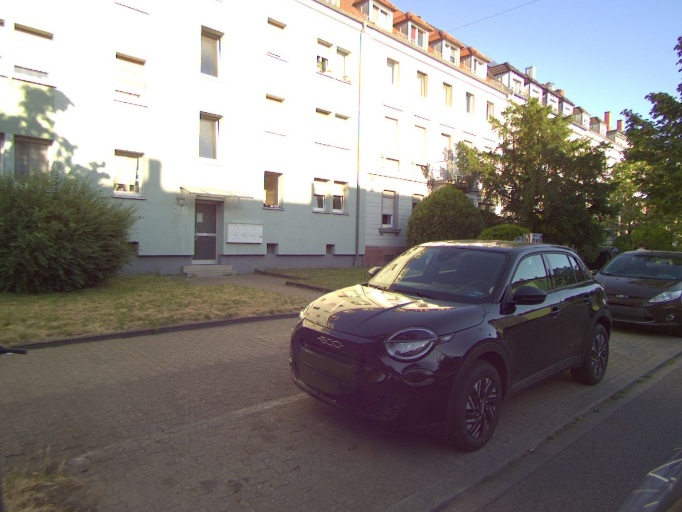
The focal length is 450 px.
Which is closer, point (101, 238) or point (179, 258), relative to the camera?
point (101, 238)

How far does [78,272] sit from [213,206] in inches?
266

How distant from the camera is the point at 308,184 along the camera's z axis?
1814 centimetres

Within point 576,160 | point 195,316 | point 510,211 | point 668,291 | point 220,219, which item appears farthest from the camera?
point 510,211

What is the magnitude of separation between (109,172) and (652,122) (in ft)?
48.9

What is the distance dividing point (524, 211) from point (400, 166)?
5.98 metres

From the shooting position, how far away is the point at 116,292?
9.18 m

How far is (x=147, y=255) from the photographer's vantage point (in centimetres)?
1368

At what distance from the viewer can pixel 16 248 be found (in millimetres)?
8650

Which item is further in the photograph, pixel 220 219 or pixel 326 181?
pixel 326 181

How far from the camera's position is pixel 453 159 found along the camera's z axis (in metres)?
25.8

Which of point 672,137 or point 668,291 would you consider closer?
point 668,291

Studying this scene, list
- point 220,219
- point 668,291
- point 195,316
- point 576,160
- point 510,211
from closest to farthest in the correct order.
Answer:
point 195,316 < point 668,291 < point 220,219 < point 576,160 < point 510,211

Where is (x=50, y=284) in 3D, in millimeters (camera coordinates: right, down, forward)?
(-6114, 573, 9012)

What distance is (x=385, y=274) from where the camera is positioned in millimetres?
4975

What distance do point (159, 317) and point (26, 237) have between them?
394 cm

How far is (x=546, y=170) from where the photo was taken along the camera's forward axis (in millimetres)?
19825

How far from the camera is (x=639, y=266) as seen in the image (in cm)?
1066

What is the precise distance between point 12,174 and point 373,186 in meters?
14.3

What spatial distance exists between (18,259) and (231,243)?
25.3ft

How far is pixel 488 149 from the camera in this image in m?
23.7

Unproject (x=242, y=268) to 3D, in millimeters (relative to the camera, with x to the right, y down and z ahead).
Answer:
(-3611, 423, 16217)

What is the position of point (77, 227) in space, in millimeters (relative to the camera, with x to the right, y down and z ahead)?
(-5774, -591, 9436)
